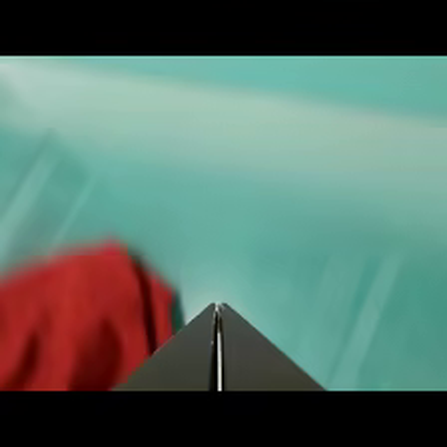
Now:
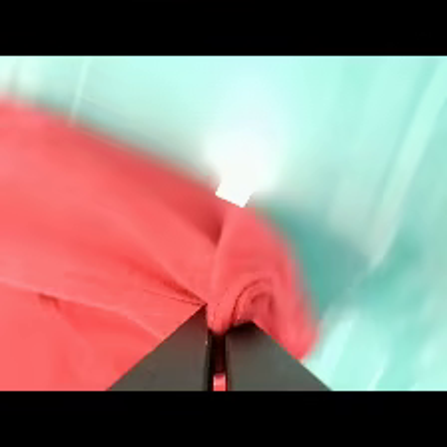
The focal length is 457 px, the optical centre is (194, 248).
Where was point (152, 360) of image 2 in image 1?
on the gripper
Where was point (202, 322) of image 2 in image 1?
on the gripper
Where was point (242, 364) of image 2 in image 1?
on the gripper
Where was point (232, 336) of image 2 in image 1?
on the gripper
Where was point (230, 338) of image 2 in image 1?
on the gripper
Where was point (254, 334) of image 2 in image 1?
on the gripper
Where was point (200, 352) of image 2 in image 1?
on the gripper
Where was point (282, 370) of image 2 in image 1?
on the gripper
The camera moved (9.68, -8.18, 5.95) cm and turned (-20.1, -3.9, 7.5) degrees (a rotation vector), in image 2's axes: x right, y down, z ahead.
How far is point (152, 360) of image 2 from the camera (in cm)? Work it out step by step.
In image 1: it moves with the camera, so can't triangulate
Depth by eye ~ 11.9 cm
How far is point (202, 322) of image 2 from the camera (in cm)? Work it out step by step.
In image 1: it moves with the camera, so can't triangulate
Depth by eye ~ 14.7 cm
